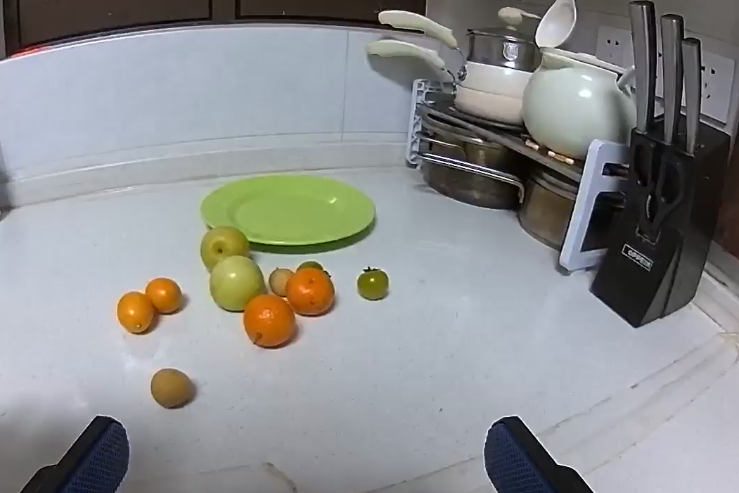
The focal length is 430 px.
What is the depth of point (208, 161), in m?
0.678
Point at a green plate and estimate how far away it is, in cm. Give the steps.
Position in the image: (283, 210)
Endpoints: (201, 210), (374, 210)
Size in pixels = 374 - 201 = 173 px
True size ≈ 22.1 cm
Distance from the camera = focal length · true size / size in pixels = 430 · 22.1 / 173 = 54.9 cm
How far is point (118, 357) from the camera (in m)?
0.328
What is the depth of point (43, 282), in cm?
41.9
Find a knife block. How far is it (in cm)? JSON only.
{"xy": [646, 277], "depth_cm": 36.0}
